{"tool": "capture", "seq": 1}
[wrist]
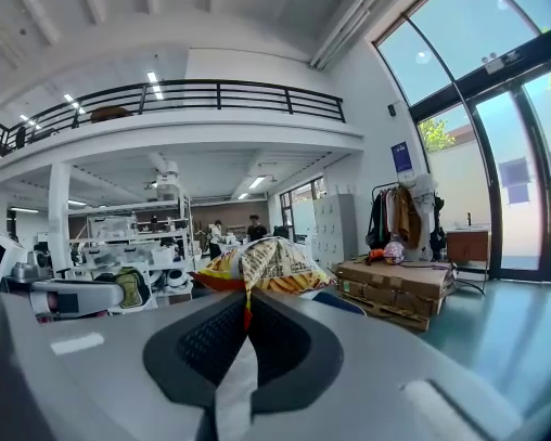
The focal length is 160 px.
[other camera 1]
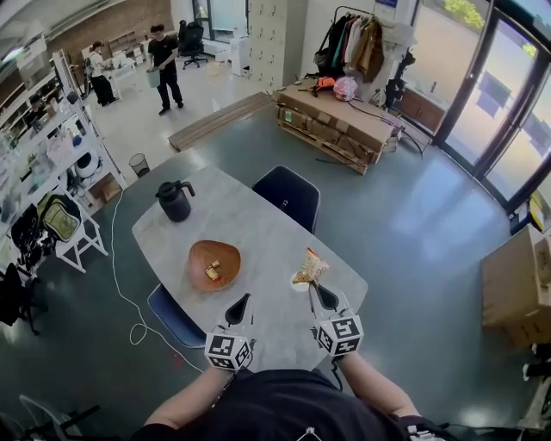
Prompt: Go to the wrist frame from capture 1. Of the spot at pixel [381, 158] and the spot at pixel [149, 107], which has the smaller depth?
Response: spot at pixel [149, 107]

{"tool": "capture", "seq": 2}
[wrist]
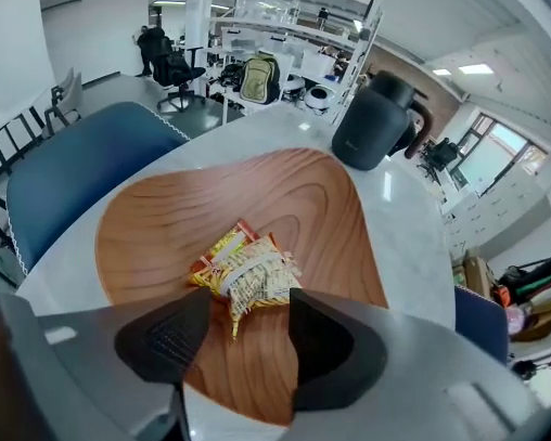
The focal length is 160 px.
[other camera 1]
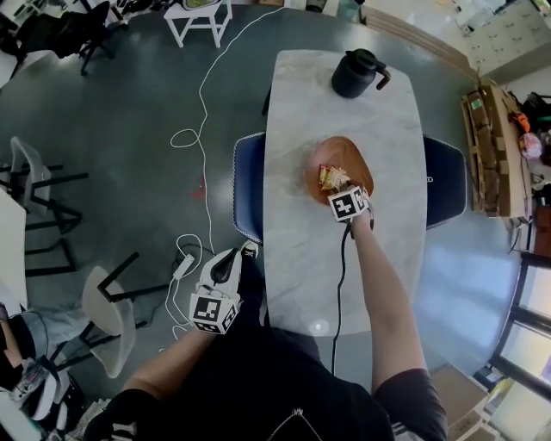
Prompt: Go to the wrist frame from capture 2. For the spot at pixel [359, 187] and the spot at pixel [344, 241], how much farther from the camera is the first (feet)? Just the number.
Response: 0.5

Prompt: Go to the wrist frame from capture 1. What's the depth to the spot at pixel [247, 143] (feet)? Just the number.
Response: 7.2

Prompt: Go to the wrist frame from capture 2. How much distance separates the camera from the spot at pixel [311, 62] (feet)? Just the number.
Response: 3.8

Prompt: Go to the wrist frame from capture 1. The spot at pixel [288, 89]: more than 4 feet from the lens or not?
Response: Yes.

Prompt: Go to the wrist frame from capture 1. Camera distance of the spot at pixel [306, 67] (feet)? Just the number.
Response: 9.7

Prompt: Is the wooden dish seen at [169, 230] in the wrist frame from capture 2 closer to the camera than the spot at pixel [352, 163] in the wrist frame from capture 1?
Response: Yes.

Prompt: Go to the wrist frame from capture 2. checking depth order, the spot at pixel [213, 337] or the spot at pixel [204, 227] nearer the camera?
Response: spot at pixel [213, 337]

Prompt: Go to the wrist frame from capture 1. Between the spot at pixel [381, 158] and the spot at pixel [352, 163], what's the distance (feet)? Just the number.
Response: 2.2

